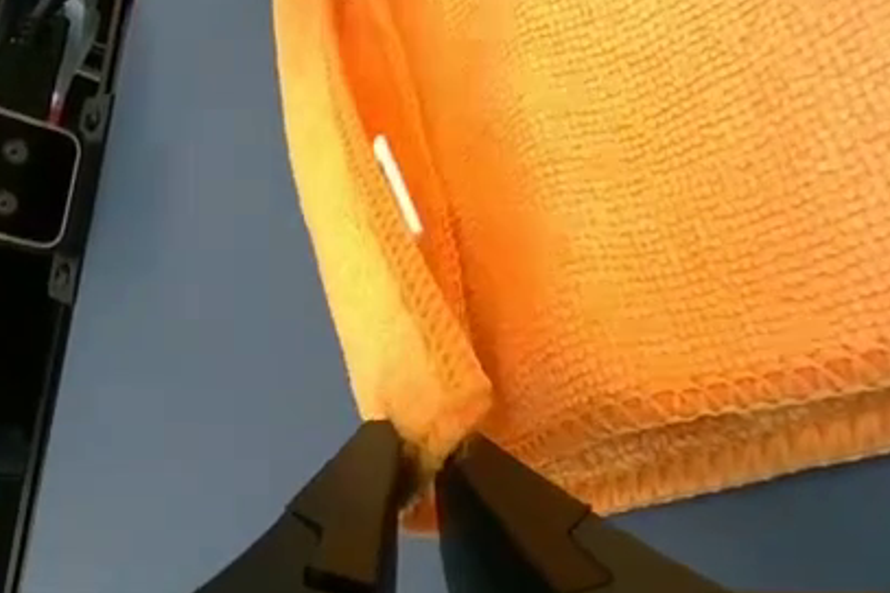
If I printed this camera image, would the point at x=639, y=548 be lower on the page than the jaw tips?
Yes.
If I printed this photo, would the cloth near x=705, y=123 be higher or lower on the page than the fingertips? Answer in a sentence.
In the photo, the cloth near x=705, y=123 appears higher than the fingertips.
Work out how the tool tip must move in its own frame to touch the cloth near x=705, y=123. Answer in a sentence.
In the end effector's frame, the offset from the fingertips to the cloth near x=705, y=123 is 4 centimeters right, 5 centimeters up and 2 centimeters forward.
